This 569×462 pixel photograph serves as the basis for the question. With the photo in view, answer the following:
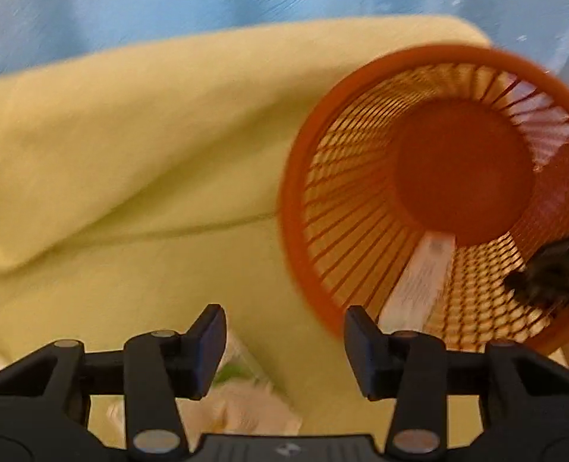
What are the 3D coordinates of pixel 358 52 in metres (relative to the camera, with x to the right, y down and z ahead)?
(0.054, -0.130, 0.303)

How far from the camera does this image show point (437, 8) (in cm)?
48.0

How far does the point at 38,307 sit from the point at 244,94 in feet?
0.851

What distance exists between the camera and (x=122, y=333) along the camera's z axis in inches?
13.74

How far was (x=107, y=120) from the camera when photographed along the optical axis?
281 millimetres

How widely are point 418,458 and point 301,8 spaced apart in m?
0.422

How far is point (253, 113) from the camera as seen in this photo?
0.311 metres

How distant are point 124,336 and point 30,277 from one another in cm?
11.5

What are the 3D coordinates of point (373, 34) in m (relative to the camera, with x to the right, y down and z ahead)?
(0.067, -0.148, 0.307)

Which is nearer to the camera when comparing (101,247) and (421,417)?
(421,417)

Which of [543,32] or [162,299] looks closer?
[162,299]

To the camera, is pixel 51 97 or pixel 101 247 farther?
pixel 101 247

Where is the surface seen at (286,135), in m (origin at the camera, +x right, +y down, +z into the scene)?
(0.002, -0.078, 0.356)

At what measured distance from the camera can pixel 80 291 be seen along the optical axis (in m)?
0.365

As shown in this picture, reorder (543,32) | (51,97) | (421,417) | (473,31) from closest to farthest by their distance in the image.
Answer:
(421,417), (51,97), (473,31), (543,32)

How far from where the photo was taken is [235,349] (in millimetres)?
320

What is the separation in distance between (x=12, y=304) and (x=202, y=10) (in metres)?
0.323

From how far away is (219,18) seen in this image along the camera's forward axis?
0.380 m

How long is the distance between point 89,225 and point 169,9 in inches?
8.22

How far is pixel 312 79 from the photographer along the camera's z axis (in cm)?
30.4

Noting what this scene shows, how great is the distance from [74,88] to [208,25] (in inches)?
6.52

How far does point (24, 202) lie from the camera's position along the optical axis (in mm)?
305

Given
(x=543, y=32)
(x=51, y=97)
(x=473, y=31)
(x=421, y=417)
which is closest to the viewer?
(x=421, y=417)
